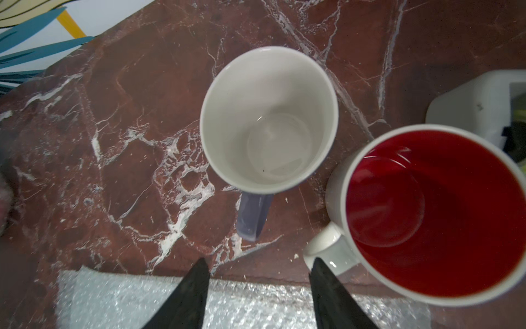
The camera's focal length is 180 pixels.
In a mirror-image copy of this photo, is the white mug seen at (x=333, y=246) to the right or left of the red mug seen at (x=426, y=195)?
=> right
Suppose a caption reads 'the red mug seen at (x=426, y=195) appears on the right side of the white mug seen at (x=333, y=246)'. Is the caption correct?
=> yes
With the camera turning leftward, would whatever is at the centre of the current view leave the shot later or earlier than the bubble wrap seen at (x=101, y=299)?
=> earlier
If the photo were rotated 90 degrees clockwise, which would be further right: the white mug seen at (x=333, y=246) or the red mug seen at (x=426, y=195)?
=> the red mug
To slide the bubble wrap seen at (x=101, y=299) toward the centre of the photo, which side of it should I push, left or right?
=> left
